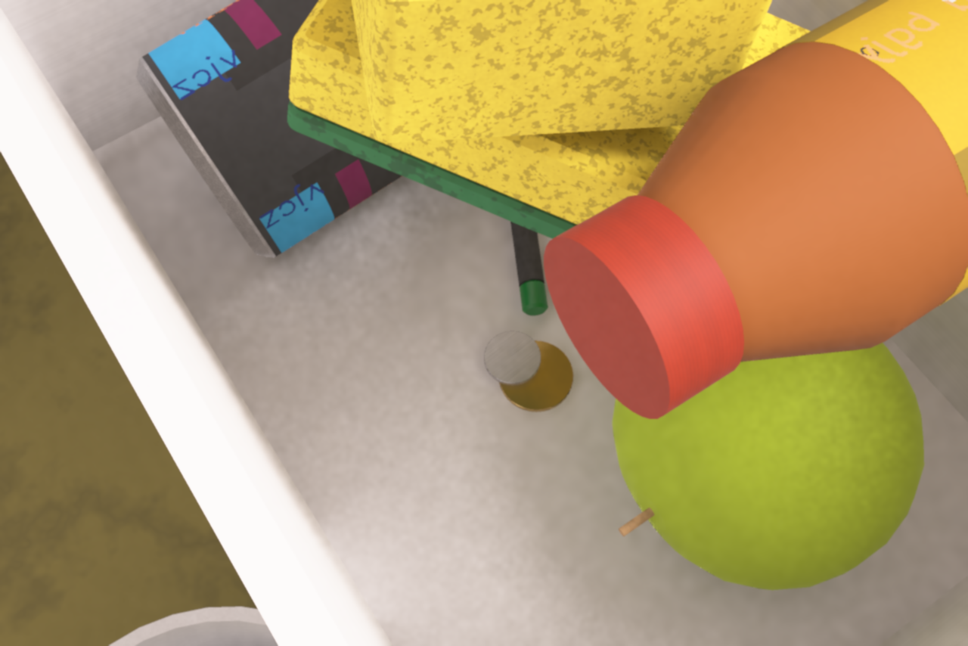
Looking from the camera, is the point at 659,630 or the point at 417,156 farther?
the point at 659,630

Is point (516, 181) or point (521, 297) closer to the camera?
point (516, 181)

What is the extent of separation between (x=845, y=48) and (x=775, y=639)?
0.205 metres

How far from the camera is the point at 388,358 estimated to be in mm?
332

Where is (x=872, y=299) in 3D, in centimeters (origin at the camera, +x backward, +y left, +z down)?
(-13.7, -5.3, -0.3)

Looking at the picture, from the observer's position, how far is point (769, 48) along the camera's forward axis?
203 mm

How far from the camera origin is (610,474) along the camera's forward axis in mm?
315

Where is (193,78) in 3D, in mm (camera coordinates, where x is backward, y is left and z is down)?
(-289, 84, -71)

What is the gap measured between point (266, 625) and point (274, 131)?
0.141 meters

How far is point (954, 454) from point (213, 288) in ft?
0.819

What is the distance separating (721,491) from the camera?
24.2cm

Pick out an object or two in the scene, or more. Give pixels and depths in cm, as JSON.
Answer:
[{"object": "coin", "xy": [512, 358], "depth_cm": 32.8}]

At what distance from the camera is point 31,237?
1.168 ft

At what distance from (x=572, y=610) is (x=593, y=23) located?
0.198 meters

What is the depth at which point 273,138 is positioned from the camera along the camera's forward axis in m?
0.290

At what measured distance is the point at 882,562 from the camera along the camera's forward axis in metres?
0.303

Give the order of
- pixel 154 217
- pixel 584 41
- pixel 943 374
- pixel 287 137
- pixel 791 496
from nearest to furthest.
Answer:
pixel 584 41, pixel 791 496, pixel 287 137, pixel 943 374, pixel 154 217

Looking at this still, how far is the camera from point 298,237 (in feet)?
1.048
